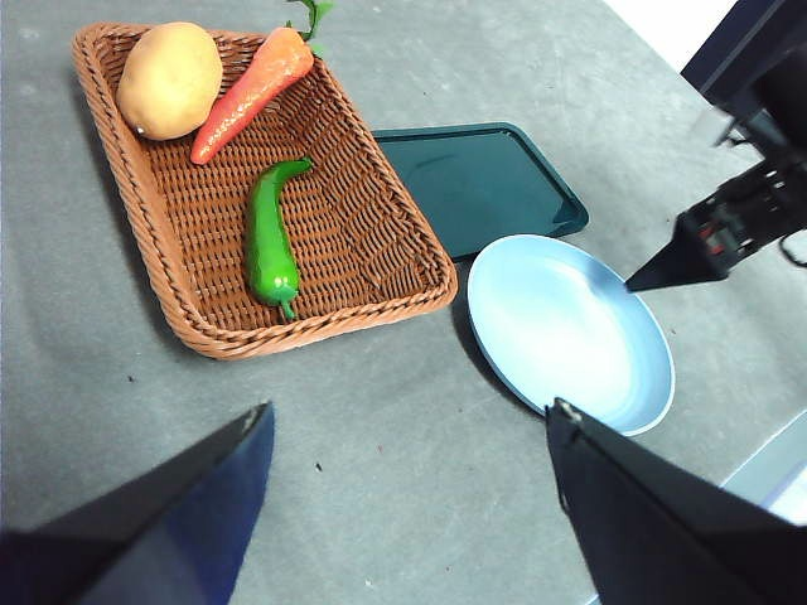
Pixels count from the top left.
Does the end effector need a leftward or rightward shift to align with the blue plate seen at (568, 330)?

right

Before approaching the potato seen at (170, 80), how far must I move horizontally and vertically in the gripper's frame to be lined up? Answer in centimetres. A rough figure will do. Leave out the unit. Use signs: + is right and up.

-17, 8

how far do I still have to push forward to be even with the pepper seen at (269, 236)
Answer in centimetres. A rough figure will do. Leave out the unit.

27

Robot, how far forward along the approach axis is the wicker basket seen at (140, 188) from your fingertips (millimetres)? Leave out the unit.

234

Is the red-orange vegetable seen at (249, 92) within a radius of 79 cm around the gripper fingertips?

yes

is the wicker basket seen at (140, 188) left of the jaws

yes

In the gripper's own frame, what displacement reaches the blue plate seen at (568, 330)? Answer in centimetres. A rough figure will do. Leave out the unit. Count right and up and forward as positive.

14, -13, 36

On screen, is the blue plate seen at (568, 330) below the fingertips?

no

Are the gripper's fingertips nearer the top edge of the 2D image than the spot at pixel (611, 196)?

no

